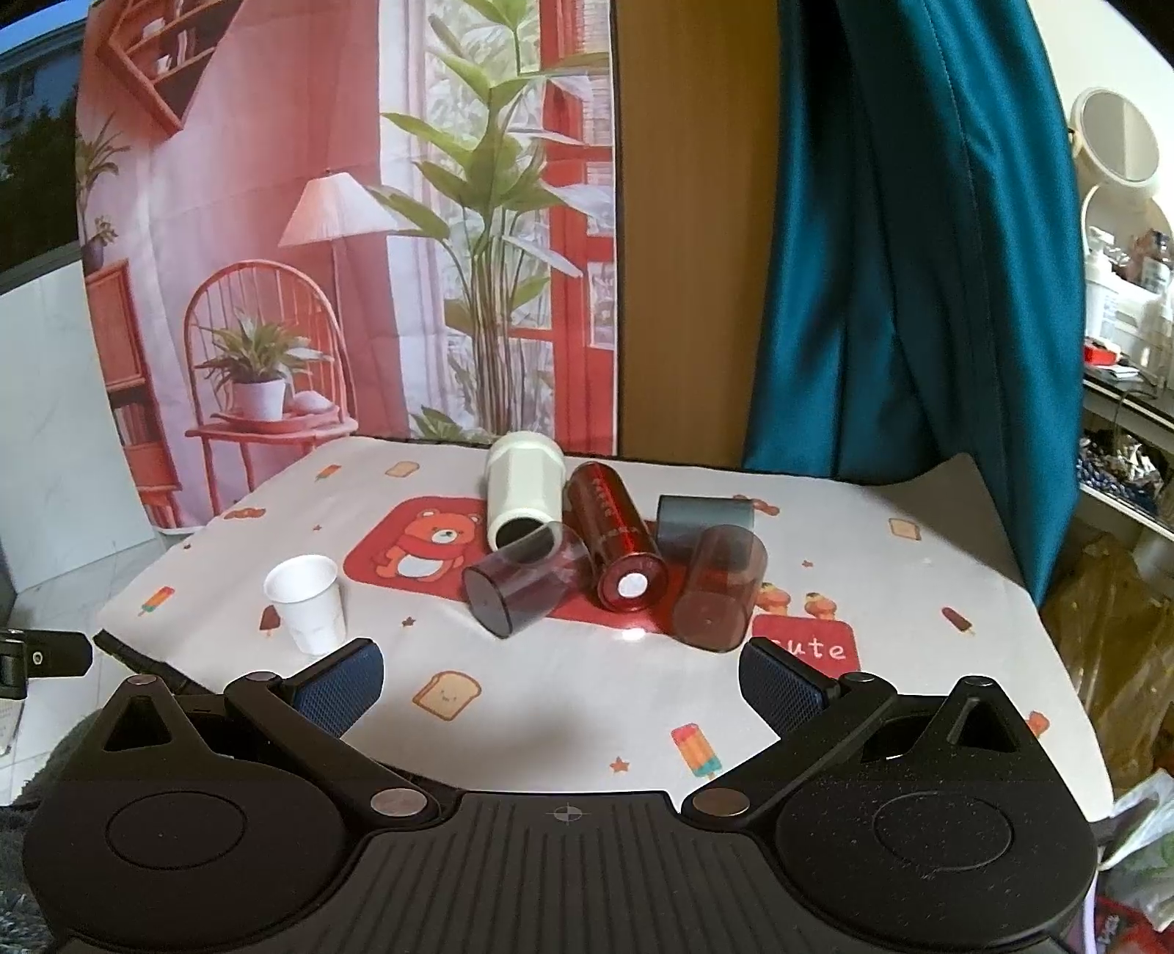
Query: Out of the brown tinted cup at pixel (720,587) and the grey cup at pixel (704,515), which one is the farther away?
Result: Farther: the grey cup
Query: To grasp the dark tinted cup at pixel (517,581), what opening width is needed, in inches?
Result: About 2.6 inches across.
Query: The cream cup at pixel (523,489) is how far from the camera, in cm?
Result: Around 51.3 centimetres.
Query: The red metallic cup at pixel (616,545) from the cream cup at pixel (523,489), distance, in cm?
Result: I'd say 11.3 centimetres.
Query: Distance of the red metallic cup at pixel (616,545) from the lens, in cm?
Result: Around 45.1 centimetres.
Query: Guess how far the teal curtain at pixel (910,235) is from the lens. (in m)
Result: 0.415 metres, roughly.
